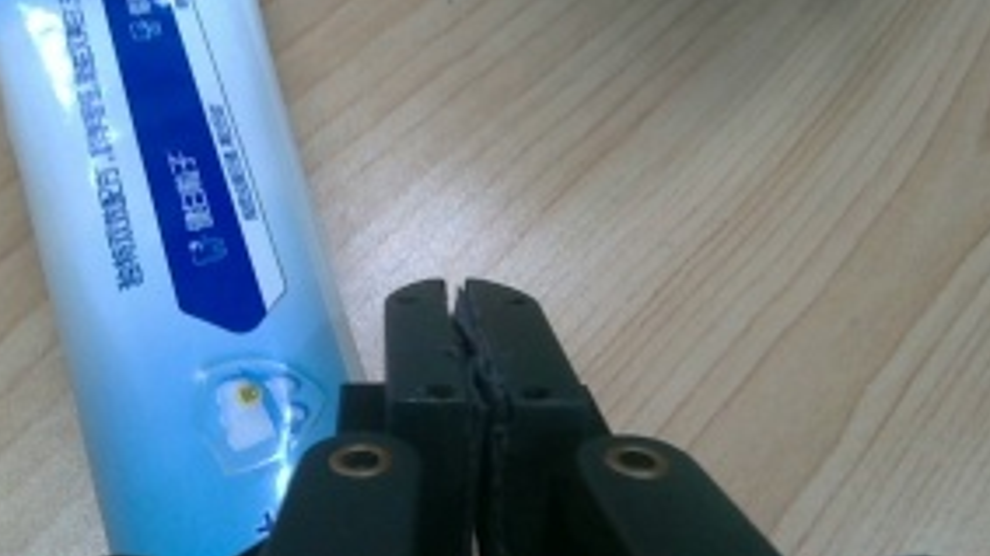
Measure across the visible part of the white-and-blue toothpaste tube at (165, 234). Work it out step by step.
Real span ≈ 4.0 cm
Edge pixels: (42, 266), (306, 198)
Span in pixels = √((306 − 42)² + (266 − 198)²) = 273 px
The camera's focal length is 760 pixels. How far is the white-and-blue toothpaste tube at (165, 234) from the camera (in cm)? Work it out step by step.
Depth = focal length × real span / span in pixels = 760 × 4.0 / 273 = 11.1 cm
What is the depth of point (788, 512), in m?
0.13
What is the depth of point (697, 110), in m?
0.16
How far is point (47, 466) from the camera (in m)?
0.12
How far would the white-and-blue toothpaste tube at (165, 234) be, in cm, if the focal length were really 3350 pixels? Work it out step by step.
Depth = focal length × real span / span in pixels = 3350 × 4.0 / 273 = 49.1 cm
